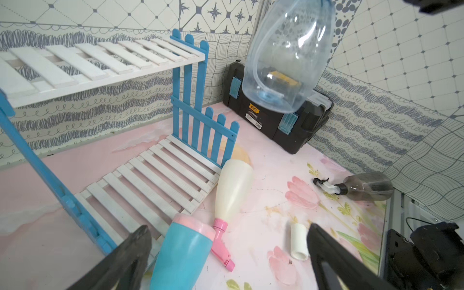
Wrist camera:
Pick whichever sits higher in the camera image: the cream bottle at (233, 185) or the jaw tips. The cream bottle at (233, 185).
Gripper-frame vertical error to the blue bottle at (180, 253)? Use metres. Down by 0.170 metres.
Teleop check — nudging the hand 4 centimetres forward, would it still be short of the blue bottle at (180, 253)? Yep.
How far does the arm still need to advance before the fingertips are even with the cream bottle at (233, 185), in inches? About 9.0 inches.
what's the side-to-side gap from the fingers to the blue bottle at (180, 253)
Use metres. Left by 0.074 metres.
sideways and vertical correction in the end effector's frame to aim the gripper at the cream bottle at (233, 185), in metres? Right by 0.011 metres, down by 0.165 metres.
